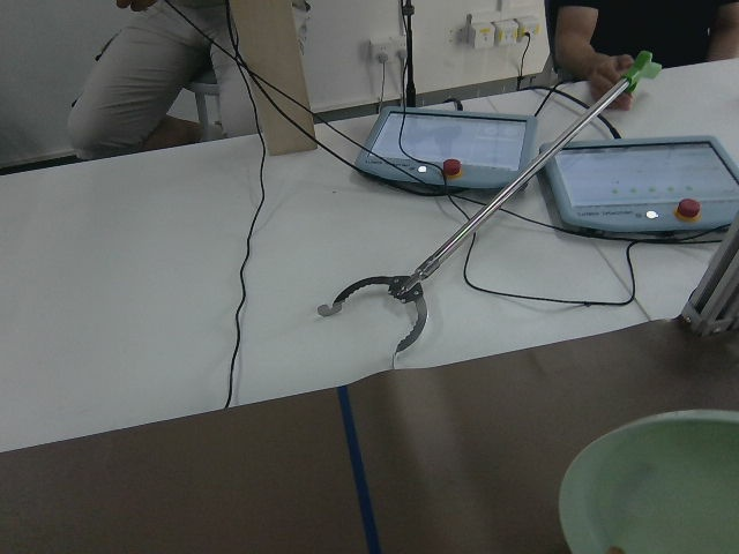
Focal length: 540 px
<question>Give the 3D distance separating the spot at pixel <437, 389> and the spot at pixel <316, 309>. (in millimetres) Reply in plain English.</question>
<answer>Somewhere around 272 millimeters.</answer>
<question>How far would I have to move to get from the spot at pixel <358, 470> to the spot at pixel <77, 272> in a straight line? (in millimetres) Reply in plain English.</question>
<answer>601 millimeters</answer>
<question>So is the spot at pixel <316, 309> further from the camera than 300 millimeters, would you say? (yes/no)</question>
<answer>Yes.</answer>
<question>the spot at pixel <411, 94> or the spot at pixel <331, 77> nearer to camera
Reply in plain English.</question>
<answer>Should be the spot at pixel <411, 94>.</answer>
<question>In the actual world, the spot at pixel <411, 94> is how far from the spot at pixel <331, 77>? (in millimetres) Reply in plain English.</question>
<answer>About 1240 millimeters, straight-line.</answer>
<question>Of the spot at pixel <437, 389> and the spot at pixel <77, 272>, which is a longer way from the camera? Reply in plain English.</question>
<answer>The more distant is the spot at pixel <77, 272>.</answer>
